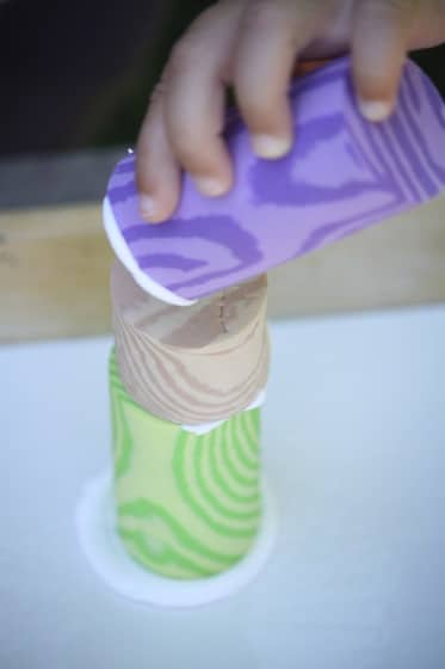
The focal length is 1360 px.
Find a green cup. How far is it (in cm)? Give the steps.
Position in the image: (184, 488)
Edges: (112, 351), (227, 569)
Apparent span = √((227 − 112)² + (569 − 351)²) = 246 px
Real span ≈ 6.9 cm
Distance from the camera = focal length × real span ÷ apparent span = 1360 × 6.9 ÷ 246 = 38.1 cm
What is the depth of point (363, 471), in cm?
42.7
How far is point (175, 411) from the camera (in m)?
0.356
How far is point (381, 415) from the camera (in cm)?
44.4
